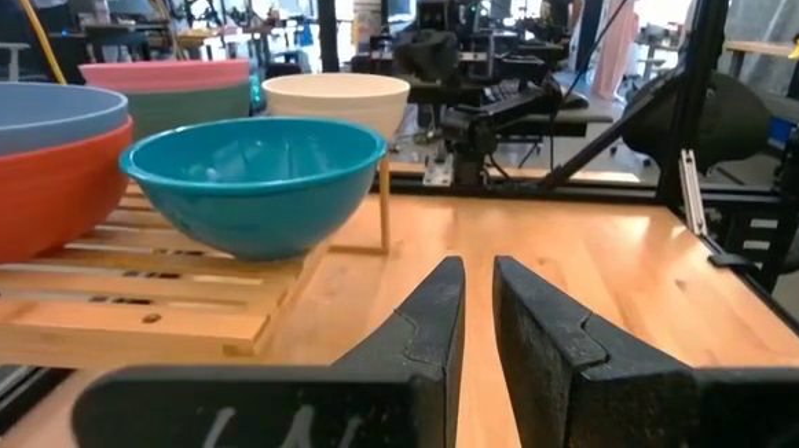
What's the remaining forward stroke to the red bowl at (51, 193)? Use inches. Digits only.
5.0
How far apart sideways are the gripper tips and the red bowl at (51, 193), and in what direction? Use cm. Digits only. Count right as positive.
-21.9
